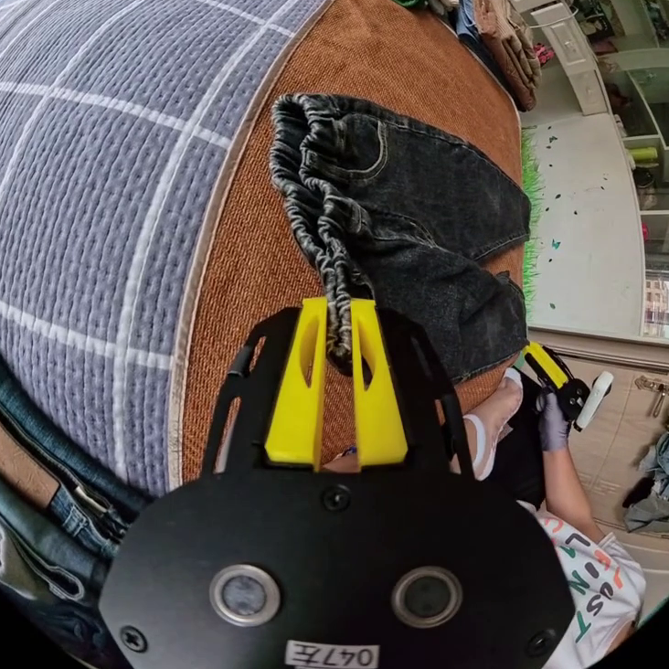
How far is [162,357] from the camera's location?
0.825 ft

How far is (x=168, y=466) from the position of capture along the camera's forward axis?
0.272m

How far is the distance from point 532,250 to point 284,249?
2243 mm

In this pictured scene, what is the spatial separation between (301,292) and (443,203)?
33.9 cm

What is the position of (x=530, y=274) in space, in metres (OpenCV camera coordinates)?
(1.607, -0.439, 1.688)

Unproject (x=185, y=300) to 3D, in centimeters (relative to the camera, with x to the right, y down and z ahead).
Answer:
(-16.6, -3.4, 25.7)

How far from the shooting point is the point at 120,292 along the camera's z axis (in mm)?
217

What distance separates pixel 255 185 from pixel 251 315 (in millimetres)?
163

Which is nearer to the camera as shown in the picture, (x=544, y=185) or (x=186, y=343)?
(x=186, y=343)

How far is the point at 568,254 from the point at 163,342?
237.9 centimetres

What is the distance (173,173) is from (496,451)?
960mm

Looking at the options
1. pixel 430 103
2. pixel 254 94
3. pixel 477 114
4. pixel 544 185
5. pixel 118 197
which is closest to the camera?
pixel 118 197

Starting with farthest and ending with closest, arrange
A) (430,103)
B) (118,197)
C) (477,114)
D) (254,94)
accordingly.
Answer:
(477,114), (430,103), (254,94), (118,197)

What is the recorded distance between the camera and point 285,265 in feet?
1.045

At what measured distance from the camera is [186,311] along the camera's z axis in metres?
0.260

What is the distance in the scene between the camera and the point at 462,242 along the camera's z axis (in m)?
0.485

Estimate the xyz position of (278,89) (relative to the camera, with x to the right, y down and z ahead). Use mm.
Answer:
(-86, -349, 255)

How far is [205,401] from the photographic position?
0.283 meters

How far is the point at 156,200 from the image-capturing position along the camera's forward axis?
22.0 cm

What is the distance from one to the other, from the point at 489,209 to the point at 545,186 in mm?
1953

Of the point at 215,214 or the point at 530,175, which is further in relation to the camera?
the point at 530,175

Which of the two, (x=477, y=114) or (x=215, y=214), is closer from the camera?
(x=215, y=214)

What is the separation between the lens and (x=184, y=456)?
0.281 meters
